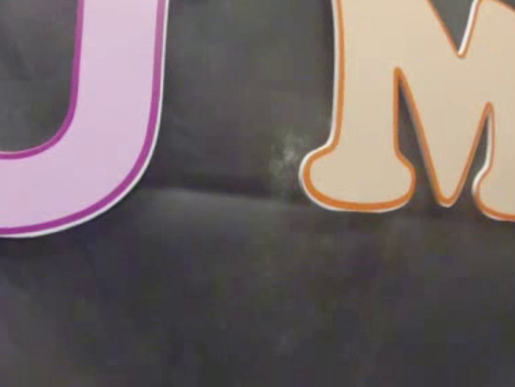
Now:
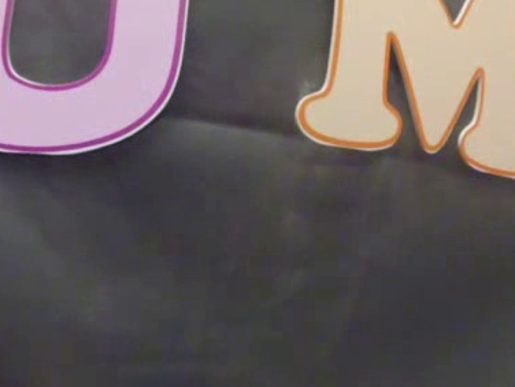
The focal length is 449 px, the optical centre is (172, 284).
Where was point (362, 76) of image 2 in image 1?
[370, 123]
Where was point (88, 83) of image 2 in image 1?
[51, 147]
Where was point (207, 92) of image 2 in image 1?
[192, 152]
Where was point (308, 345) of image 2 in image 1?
out of view
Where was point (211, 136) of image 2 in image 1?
[201, 207]
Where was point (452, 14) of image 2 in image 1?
[456, 42]
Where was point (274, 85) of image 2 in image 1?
[268, 139]
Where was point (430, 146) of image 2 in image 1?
[446, 198]
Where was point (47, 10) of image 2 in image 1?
[1, 57]
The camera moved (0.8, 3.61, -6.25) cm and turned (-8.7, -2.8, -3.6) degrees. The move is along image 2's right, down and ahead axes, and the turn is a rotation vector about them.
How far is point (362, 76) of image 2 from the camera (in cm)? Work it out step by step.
In image 1: (370, 123)
Lens distortion: too large to triangulate
Depth by eye ≈ 32.2 cm
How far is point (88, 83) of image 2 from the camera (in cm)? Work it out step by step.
In image 1: (51, 147)
Lens distortion: too large to triangulate
Depth by eye ≈ 35.1 cm
